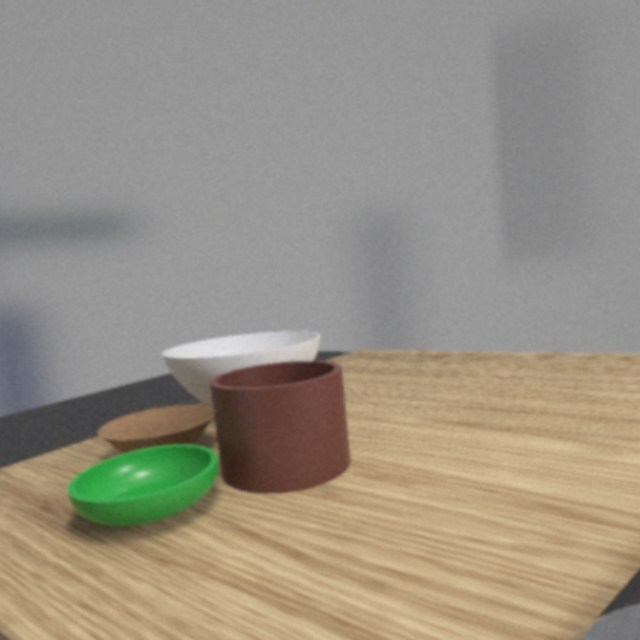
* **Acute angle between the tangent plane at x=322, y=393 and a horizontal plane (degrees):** 90°
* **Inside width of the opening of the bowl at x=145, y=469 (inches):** 3.1 inches
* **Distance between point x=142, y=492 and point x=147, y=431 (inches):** 4.6 inches
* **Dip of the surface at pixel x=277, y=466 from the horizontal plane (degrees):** 90°
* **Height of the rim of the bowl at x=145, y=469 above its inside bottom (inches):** 0.8 inches
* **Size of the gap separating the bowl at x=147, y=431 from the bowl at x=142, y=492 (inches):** 0.6 inches
